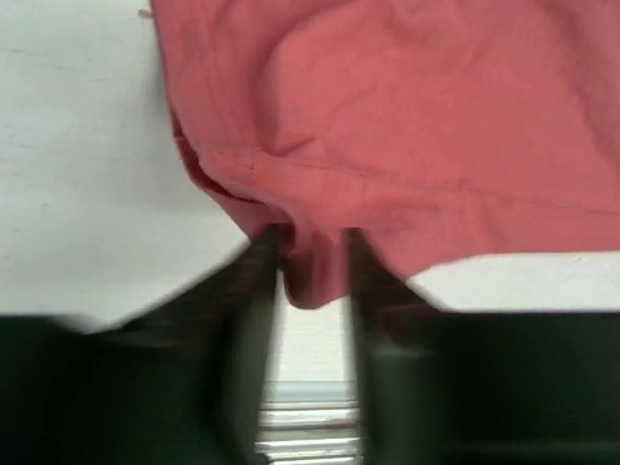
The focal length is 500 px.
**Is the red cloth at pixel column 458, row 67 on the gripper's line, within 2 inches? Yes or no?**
No

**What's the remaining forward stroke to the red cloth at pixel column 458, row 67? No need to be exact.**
About 14 centimeters

